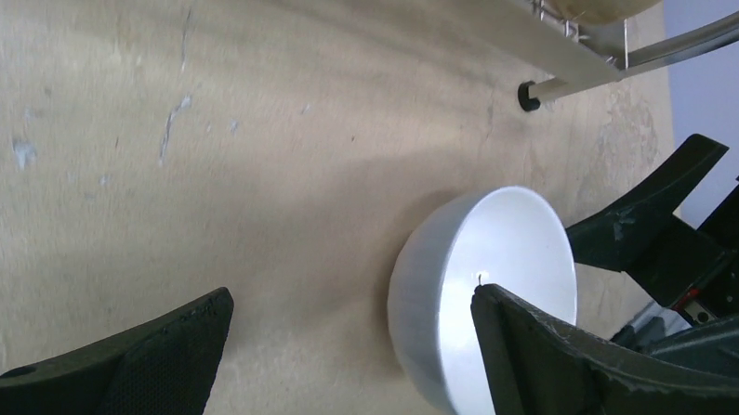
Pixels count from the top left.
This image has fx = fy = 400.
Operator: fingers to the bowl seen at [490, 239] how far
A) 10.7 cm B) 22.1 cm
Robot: A
